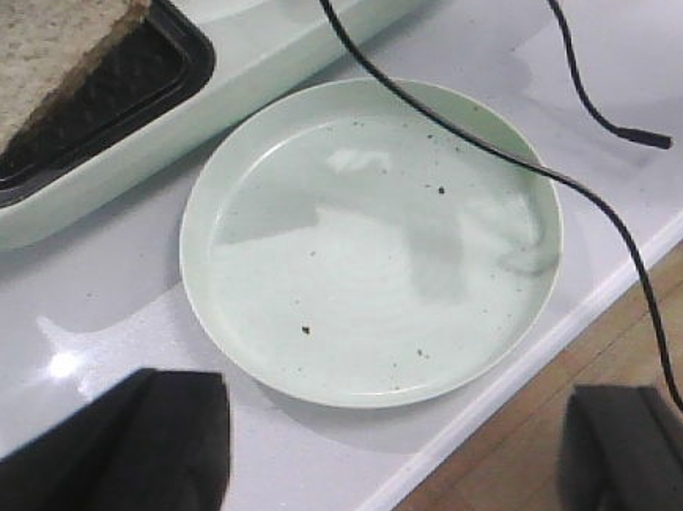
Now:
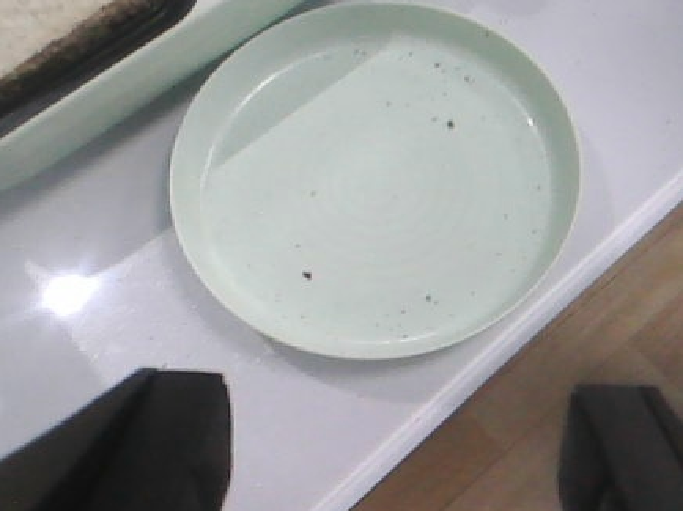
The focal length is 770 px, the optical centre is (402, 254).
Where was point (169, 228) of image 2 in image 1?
[177, 284]
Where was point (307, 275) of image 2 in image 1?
[306, 330]
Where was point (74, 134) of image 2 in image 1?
[93, 195]
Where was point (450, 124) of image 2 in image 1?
[441, 190]
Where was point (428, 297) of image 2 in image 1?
[419, 351]
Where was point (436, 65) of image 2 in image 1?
[429, 137]
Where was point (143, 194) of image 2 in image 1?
[153, 252]
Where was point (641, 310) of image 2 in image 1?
[629, 384]
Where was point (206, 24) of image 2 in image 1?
[219, 97]
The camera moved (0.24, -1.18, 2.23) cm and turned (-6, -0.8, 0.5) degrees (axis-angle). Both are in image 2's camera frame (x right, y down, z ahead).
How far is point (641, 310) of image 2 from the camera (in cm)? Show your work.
Match in image 1: (629, 384)
Lens distortion: small
Without the rotation = (629, 384) rotated by (6, 0.8, -0.5) degrees = (639, 301)
Disparity in y = 301 - 310 = -9 px, too small to triangulate
Depth ≈ 113.3 cm
